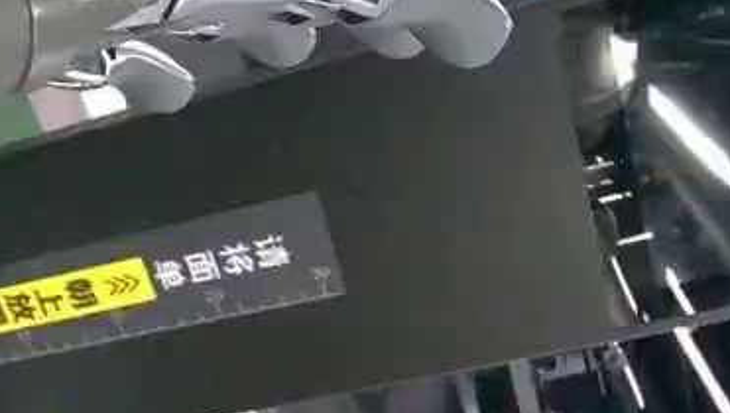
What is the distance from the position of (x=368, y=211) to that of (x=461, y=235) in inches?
1.57

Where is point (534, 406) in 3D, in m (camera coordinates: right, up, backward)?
(0.580, -0.695, -2.928)

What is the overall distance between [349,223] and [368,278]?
0.027 m

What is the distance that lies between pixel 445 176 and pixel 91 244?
6.30 inches

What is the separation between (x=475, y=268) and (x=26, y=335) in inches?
8.41

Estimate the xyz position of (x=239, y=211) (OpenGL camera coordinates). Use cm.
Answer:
(-5.5, -0.3, -36.1)

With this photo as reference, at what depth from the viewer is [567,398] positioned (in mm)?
2978

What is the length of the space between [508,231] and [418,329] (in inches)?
2.35

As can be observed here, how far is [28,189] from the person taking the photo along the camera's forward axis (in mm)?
366

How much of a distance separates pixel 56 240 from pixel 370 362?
15.3 cm

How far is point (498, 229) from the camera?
0.357 meters

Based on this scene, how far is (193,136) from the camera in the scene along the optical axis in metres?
0.352

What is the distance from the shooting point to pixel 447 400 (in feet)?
10.170

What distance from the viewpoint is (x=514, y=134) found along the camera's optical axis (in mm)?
344

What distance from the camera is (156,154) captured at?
355 mm

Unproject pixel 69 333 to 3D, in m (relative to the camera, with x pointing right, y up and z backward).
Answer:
(-0.141, -0.060, -0.388)

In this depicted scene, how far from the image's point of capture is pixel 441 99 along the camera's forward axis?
340 mm

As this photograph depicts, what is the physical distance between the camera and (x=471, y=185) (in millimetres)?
351
